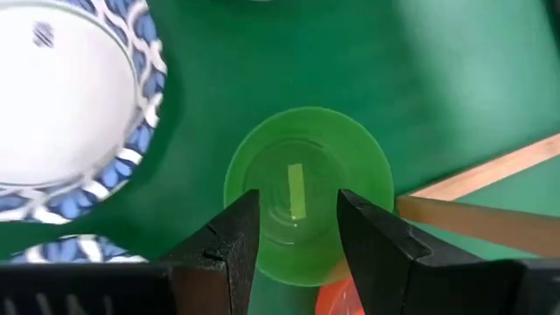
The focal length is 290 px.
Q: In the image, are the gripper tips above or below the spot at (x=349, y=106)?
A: Below
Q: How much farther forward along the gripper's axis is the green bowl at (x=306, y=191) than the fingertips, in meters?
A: ~0.114 meters
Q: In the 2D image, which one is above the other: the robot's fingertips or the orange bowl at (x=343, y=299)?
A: The robot's fingertips
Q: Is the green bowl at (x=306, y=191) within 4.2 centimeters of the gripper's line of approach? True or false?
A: False
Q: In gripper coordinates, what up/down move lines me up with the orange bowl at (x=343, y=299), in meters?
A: 0.105 meters down
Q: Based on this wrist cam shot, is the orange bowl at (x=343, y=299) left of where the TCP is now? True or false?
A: False
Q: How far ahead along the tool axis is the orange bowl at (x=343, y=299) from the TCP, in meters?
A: ~0.053 meters
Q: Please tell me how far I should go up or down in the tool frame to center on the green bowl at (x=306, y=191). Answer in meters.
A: 0.052 meters down
